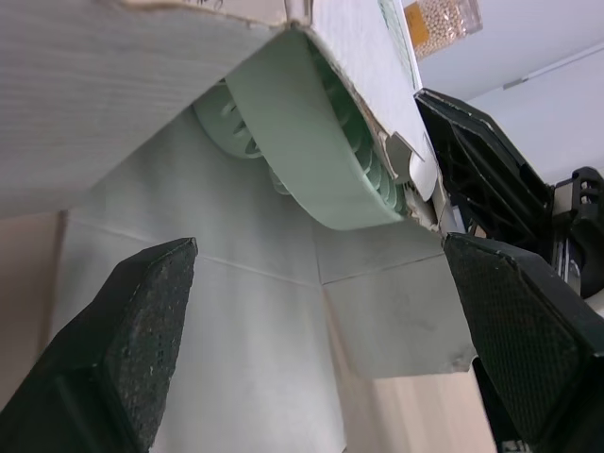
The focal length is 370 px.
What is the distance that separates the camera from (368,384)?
252mm

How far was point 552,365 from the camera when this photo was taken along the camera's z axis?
62mm

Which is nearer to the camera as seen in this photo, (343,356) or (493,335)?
(493,335)

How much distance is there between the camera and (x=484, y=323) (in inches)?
3.20

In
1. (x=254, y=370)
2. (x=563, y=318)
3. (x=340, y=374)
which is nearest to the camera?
(x=563, y=318)

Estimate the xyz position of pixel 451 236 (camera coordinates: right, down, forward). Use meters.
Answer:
(0.040, 0.002, 0.099)

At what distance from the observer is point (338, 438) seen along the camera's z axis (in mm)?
203

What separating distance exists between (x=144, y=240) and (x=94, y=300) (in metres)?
0.06

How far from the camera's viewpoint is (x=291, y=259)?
20.5 cm

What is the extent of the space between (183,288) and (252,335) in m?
0.07

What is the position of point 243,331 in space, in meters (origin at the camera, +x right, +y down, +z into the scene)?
(-0.024, 0.043, 0.153)

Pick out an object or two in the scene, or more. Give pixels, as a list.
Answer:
- pale green fan (311, 142)

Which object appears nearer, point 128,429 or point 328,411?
point 128,429

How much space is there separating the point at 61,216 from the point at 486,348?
111mm

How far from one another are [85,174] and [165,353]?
0.135ft

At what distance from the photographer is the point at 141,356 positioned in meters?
0.07

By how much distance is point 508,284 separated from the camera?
0.07 metres

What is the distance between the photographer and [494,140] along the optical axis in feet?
0.46
